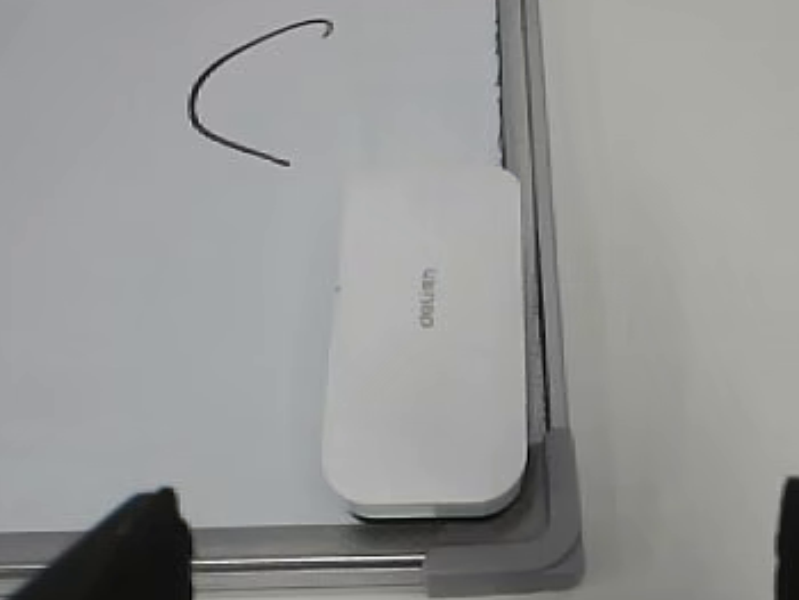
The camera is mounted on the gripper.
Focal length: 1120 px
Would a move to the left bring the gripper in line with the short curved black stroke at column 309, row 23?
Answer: yep
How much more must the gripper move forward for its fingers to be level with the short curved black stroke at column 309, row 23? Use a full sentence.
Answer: Projected onto the approach axis, the distance from the fingertips to the short curved black stroke at column 309, row 23 comes to 38.9 centimetres.
